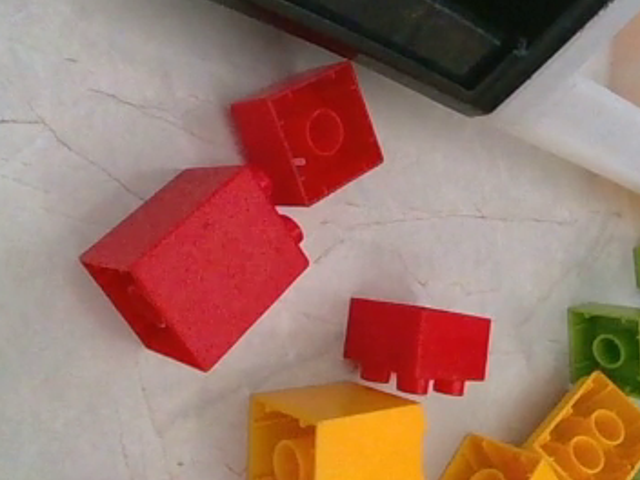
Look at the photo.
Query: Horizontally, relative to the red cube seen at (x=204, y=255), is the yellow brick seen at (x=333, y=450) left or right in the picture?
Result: right
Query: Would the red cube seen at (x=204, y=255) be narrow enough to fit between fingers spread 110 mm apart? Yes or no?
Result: yes
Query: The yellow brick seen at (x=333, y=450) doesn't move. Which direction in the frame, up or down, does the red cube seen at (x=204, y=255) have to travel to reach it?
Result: down
